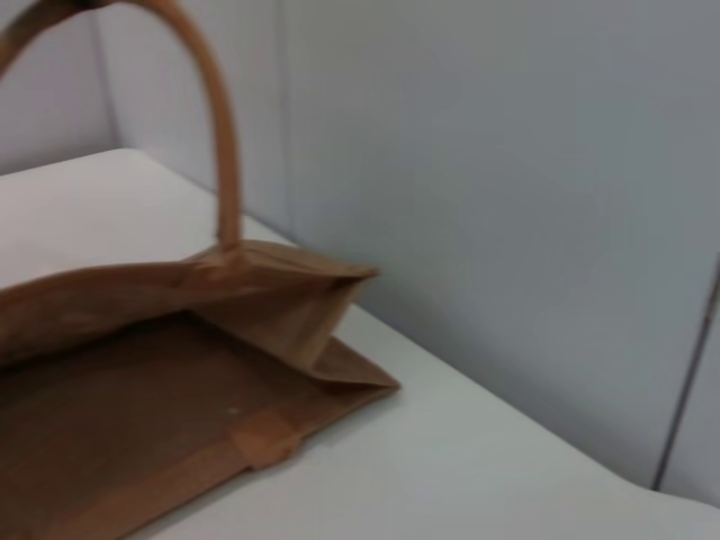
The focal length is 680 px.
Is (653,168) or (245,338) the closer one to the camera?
(653,168)

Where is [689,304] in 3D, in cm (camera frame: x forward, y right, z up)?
(38.6, 18.0, -1.8)

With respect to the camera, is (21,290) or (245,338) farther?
(245,338)

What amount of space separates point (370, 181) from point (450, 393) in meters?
0.182

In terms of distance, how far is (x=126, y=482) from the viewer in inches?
15.62

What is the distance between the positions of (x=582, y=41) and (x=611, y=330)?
17.4cm

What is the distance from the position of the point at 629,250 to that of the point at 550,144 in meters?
0.077

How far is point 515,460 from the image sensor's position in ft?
1.412

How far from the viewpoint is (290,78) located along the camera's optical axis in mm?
586

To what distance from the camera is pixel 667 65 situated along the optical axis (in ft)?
1.140

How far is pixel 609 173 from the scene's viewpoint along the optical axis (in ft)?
1.282

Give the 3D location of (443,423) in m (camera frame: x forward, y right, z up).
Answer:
(0.458, 0.051, -0.102)

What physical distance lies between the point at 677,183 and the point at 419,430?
0.218 meters

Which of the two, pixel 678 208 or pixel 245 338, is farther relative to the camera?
pixel 245 338

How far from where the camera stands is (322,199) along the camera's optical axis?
0.614 meters

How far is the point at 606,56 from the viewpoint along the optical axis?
0.367 meters

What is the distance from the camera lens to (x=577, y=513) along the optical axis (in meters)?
0.396

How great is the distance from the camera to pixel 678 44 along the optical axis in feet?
1.116

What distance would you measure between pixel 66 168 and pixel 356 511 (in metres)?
0.630

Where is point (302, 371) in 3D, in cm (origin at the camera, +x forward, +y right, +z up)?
(48.8, -4.7, -7.2)

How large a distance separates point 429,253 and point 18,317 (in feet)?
0.932
